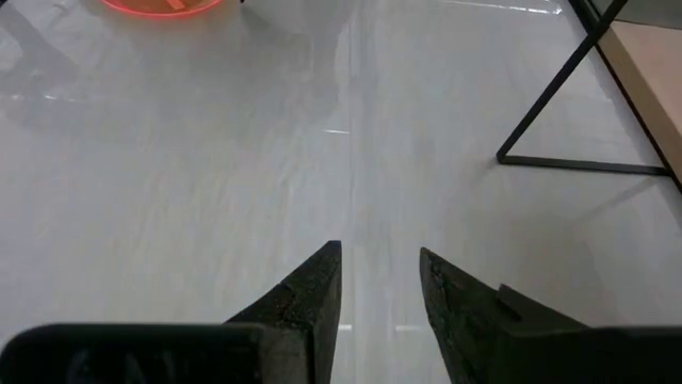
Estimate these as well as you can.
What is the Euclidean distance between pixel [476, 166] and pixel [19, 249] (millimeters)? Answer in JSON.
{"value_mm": 376}
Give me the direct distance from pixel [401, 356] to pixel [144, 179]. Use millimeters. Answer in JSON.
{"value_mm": 241}
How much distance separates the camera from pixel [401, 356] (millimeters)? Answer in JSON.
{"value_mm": 241}
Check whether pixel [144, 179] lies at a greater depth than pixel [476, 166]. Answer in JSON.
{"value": false}
